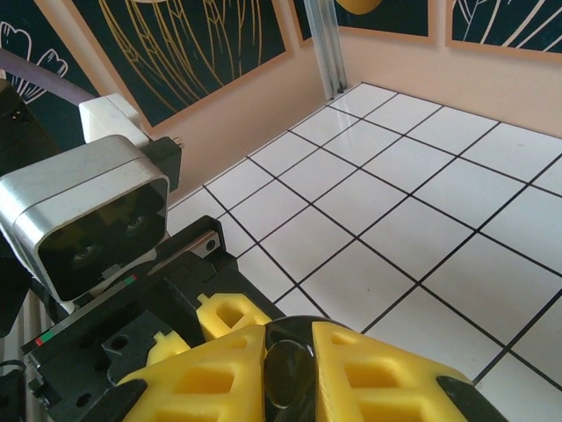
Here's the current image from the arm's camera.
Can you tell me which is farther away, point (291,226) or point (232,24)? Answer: Point (232,24)
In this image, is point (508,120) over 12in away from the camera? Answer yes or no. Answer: Yes
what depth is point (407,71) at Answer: 24.3in
